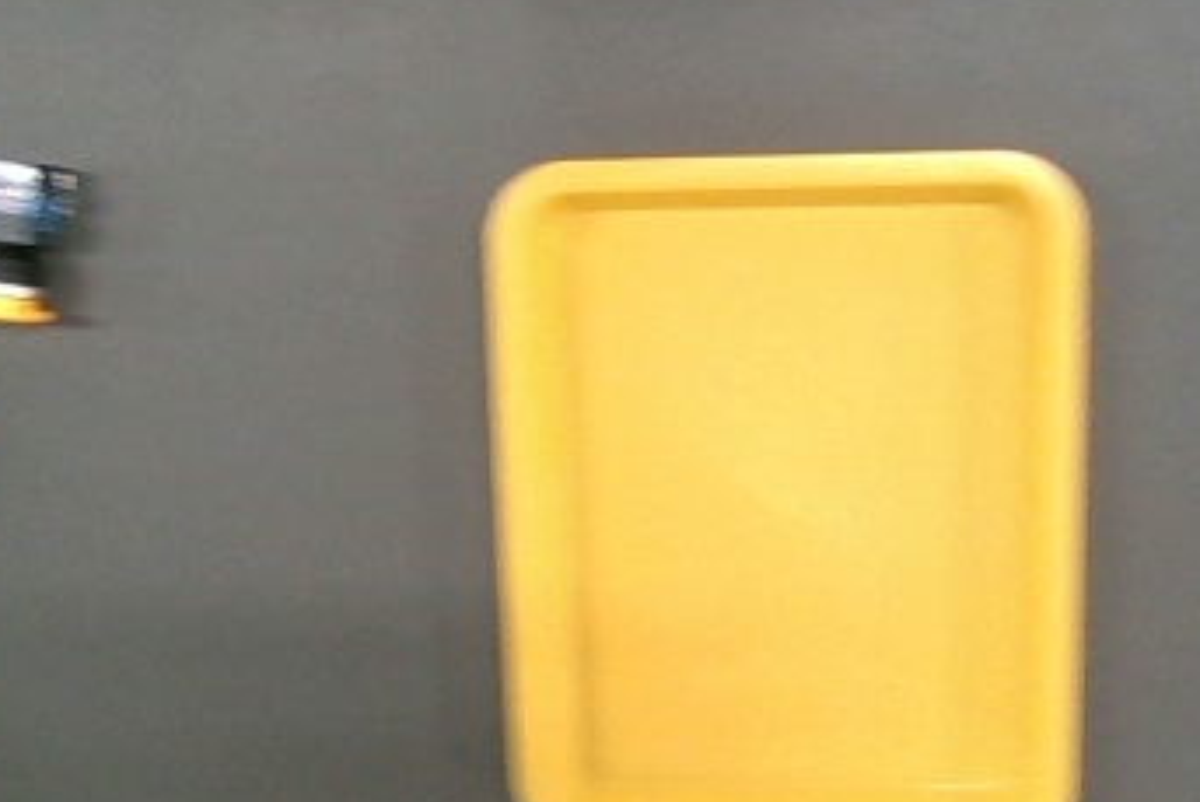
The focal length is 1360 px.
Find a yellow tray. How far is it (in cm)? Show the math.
Position in the image: (792, 372)
Edges: (498, 506), (1082, 506)
Apparent size = 1082 - 498 = 584 px
True size: about 27.1 cm
Distance from the camera = focal length * true size / apparent size = 1360 * 27.1 / 584 = 63.1 cm
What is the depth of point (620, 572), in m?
0.67
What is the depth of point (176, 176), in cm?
66.8
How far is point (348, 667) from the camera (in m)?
0.70
